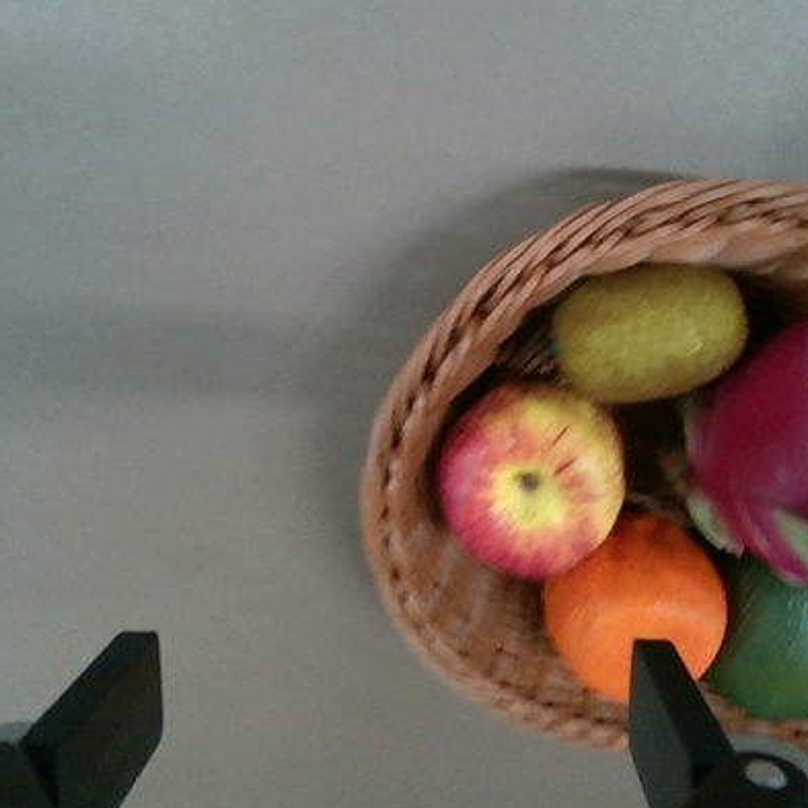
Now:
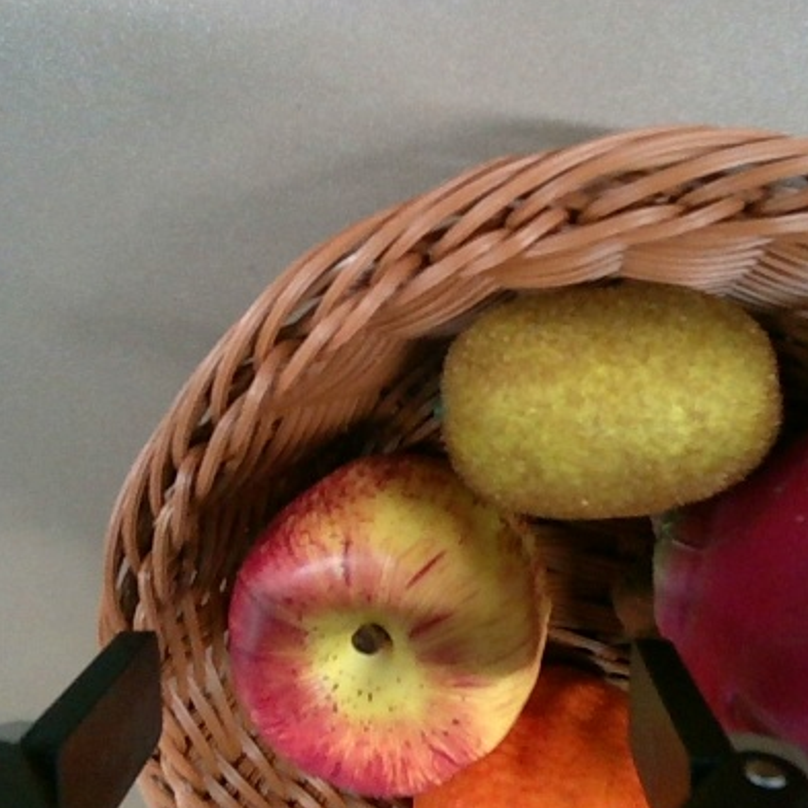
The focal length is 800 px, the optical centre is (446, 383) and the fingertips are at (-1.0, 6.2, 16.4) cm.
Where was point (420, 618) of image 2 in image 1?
[559, 464]
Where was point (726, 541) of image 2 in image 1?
[725, 402]
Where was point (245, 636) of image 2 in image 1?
[458, 488]
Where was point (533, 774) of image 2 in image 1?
[624, 563]
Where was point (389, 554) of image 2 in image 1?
[538, 430]
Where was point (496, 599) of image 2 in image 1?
[600, 448]
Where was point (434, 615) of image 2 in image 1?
[567, 461]
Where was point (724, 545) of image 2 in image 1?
[724, 404]
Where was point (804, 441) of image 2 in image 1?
[763, 342]
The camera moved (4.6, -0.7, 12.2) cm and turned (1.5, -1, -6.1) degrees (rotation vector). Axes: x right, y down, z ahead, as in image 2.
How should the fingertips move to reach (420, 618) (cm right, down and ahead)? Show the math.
Same point in image 1: (559, 464)
Lens distortion: small
Without the rotation = (559, 464) rotated by (-1.5, 1, 6.1) degrees = (563, 498)
Shift in x = 563 - 420 = 143 px
Pixels from centre = 563 - 446 = 117 px
Depth = (focal length * move right - pixels from centre * move ahead) / shift = (800 * 4.6 - 117 * 12.2) / 143 = (3680 - 1427.4) / 143 = 2252.6 / 143 = 15.8 cm
Right of the camera = (x - centre x) * depth / focal length = (420 - 446) * 15.8 / 800 = -0.5 cm
Down from the camera = (y - centre y) * depth / focal length = (618 - 383) * 15.8 / 800 = 4.6 cm
From the fingertips = (right, down, depth) - fingertips = (-0.5, 4.6, 15.8) - (-1.0, 6.2, 16.4) = (0.5, -1.6, -0.6) cm
Between the fingers? maybe
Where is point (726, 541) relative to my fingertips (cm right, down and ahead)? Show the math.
Same point in image 1: (725, 402)
Lens distortion: small
Without the rotation = (725, 402) rotated by (-1.5, 1, 6.1) degrees = (736, 454)
Shift in y = 454 - 541 = -87 px
Pixels from centre = 454 - 383 = 71 px
Depth = (focal length * move down - pixels from centre * move ahead) / shift = (800 * (-0.7) - 71 * 12.2) / (-87) = (-560 - 866.2) / (-87) = -1426.2 / (-87) = 16.4 cm
Right of the camera = (x - centre x) * depth / focal length = (726 - 446) * 16.4 / 800 = 5.7 cm
Down from the camera = (y - centre y) * depth / focal length = (541 - 383) * 16.4 / 800 = 3.2 cm
From the fingertips = (right, down, depth) - fingertips = (5.7, 3.2, 16.4) - (-1.0, 6.2, 16.4) = (6.7, -3.0, 0.0) cm
Between the fingers? no
